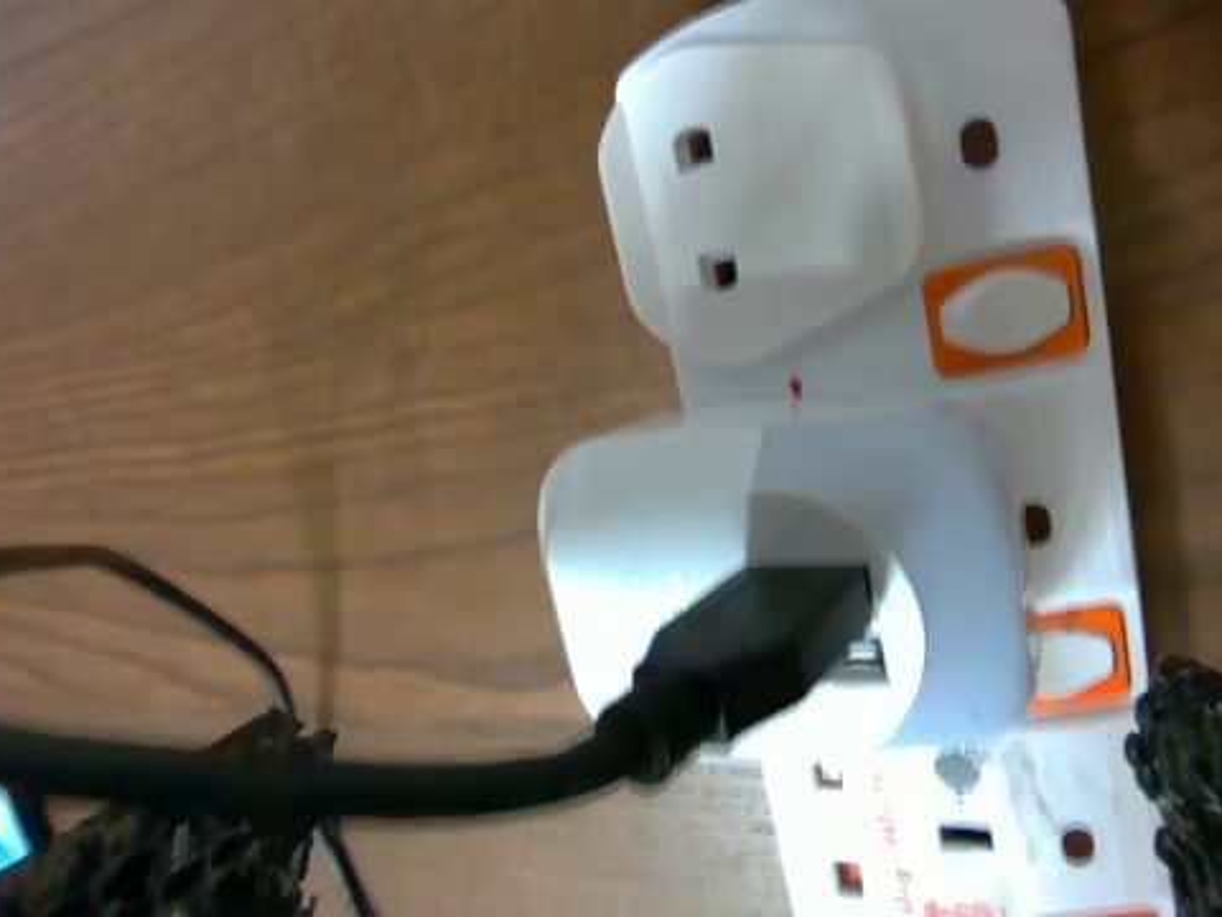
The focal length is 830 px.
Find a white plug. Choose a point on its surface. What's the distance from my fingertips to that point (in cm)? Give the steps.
Where the fingertips would meet: at (690, 758), depth ≈ 9.5 cm
White plug: at (754, 149), depth ≈ 11.9 cm
Ahead = object depth − fingertip depth = 11.9 − 9.5 = 2.4 cm
Right of the fingertips ≈ 0.9 cm
Down from the fingertips ≈ -7.9 cm
Total distance = √(ahead² + right² + down²) = √(2.4² + 0.9² + (-7.9)²) = 8.3 cm
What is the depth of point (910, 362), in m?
0.121
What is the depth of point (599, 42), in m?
0.156
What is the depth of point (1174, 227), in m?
0.126
